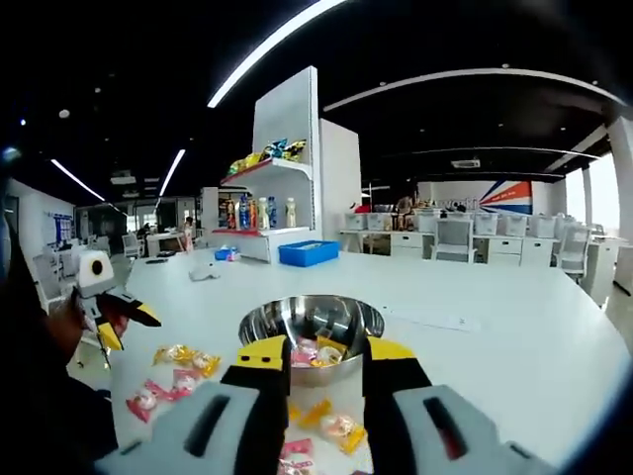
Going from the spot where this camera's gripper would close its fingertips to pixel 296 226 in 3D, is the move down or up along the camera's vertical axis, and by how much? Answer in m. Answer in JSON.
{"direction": "up", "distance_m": 0.133}

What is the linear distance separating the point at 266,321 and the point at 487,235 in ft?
7.31

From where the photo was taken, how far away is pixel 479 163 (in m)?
4.71

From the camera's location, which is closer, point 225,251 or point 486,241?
point 225,251

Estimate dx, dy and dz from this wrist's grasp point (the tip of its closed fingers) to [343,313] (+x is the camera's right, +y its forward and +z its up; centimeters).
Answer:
(1.9, 20.2, -6.8)

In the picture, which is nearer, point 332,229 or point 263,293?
point 263,293

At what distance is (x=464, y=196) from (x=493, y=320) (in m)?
7.49

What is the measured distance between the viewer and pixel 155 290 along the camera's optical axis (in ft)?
1.92

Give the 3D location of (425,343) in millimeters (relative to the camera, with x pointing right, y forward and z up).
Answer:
(183, 314, -192)

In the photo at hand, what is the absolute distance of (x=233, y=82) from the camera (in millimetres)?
1711

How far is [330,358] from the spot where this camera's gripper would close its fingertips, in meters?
0.19

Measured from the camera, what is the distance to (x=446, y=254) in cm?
197.8

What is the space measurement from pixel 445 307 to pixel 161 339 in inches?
26.30

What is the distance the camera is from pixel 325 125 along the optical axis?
2.93 meters

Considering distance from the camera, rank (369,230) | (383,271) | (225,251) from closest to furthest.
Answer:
(383,271), (225,251), (369,230)

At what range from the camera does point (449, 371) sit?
8.93 inches

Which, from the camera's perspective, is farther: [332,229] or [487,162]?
[487,162]

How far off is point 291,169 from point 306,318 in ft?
3.13

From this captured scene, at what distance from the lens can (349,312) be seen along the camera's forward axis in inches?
12.90

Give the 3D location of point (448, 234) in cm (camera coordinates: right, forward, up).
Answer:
(132.2, 197.2, 4.8)

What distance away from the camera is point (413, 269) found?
80.3 centimetres

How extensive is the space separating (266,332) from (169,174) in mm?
6417

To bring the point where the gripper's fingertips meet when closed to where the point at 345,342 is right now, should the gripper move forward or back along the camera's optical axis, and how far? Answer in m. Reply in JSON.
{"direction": "forward", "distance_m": 0.160}

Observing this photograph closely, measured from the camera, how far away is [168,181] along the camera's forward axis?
4.88 metres

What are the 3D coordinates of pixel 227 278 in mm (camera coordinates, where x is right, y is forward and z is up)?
(-399, 780, -164)

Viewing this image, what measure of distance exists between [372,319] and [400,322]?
0.543 feet

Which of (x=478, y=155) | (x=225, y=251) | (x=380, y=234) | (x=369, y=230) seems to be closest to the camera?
(x=225, y=251)
